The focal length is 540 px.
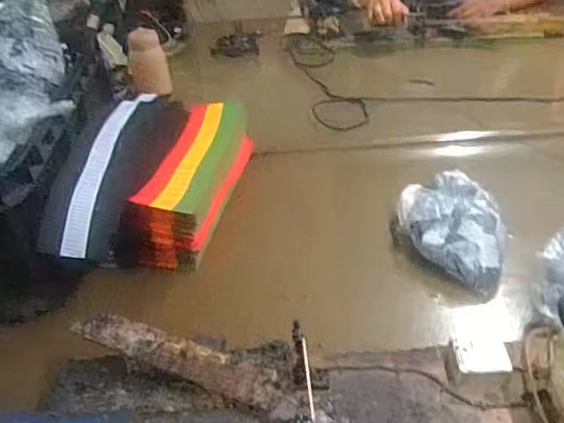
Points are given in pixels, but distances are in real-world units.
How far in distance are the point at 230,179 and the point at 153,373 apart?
15.76 inches

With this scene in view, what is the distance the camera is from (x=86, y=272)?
69.2 cm

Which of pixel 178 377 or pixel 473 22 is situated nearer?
pixel 178 377

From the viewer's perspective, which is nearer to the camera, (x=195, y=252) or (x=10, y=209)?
(x=10, y=209)

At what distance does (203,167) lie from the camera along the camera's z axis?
2.534 feet

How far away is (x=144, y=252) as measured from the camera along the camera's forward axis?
713mm

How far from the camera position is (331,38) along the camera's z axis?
1.405m

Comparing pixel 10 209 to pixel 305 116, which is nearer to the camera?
pixel 10 209

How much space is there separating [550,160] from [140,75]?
828 millimetres

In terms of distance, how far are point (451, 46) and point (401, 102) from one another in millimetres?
365

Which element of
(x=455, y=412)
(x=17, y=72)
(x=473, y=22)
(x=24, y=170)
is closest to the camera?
(x=455, y=412)

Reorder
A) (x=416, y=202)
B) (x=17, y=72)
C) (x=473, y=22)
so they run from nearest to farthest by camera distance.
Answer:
(x=416, y=202) → (x=17, y=72) → (x=473, y=22)

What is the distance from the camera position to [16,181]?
607 millimetres

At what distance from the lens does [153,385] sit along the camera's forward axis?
1.610 ft

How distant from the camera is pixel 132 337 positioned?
51.4 centimetres

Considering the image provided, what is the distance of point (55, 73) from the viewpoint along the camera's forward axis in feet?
2.831

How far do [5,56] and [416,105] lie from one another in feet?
2.465

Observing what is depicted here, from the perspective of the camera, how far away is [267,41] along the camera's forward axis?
1512 mm

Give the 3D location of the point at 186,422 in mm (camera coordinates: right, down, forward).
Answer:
(-80, 177, 458)

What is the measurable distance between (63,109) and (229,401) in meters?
0.450

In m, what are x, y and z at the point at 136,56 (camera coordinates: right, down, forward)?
(-0.310, -0.331, 1.170)

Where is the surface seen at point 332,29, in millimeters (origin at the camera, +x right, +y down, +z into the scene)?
(130, -472, 1404)

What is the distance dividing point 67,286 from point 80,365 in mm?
174
